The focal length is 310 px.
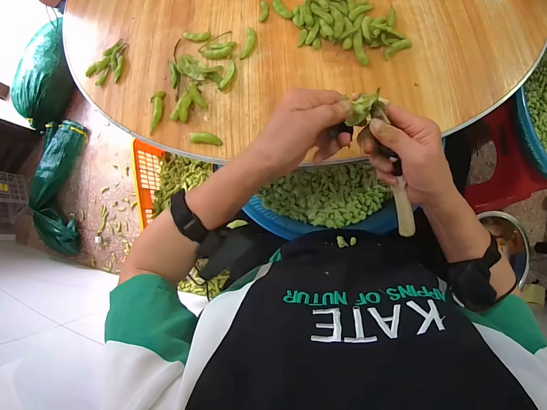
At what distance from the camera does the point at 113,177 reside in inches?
52.97

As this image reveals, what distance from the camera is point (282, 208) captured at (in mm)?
587

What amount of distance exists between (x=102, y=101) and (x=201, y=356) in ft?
1.49

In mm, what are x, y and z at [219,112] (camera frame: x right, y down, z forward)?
(-78, -128, 420)

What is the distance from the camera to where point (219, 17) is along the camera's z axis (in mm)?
428

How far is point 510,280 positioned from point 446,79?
0.963 ft

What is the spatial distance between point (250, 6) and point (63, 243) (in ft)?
4.54

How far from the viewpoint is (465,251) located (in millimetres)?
306

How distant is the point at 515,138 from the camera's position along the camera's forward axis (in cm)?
58.5

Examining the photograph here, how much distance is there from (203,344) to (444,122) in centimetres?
38.7

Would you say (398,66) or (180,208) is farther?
(398,66)

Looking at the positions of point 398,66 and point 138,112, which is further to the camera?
point 138,112

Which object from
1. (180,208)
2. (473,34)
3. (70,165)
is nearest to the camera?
(180,208)

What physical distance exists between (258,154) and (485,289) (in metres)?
0.30

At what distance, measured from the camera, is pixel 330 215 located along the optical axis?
580 millimetres

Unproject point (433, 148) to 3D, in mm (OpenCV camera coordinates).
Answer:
(158, -53, 274)

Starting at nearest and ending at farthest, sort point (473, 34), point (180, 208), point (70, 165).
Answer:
point (180, 208)
point (473, 34)
point (70, 165)

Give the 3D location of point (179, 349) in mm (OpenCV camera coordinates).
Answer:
(-79, 120, 228)

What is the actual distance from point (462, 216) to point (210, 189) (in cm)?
27.3

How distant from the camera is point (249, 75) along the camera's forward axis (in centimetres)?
41.6

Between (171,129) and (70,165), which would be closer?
(171,129)

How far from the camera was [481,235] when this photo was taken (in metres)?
0.30

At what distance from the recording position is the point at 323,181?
1.953 feet
